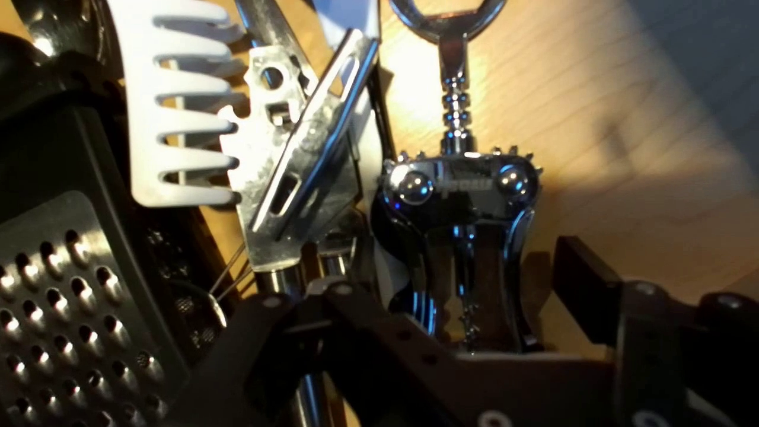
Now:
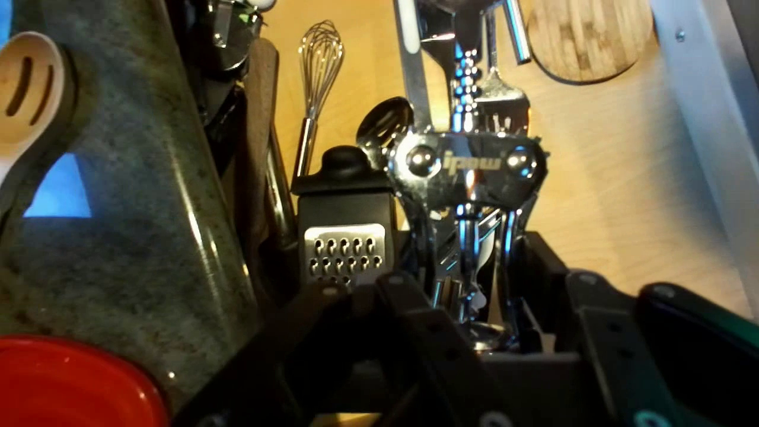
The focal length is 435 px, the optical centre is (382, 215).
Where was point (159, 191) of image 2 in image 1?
out of view
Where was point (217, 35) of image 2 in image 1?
out of view
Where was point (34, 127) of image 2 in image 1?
out of view
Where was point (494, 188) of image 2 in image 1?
moved
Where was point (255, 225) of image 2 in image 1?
out of view
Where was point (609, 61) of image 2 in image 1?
out of view
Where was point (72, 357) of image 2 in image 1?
out of view
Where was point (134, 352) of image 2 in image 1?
out of view
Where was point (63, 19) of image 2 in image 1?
out of view
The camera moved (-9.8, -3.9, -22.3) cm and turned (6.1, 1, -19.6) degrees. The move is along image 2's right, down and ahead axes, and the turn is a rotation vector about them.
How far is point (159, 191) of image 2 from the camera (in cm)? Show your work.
Match in image 1: out of view, so can't triangulate
Depth by eye ≈ 27.5 cm
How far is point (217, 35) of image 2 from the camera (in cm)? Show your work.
Match in image 1: out of view, so can't triangulate
Depth by eye ≈ 41.5 cm
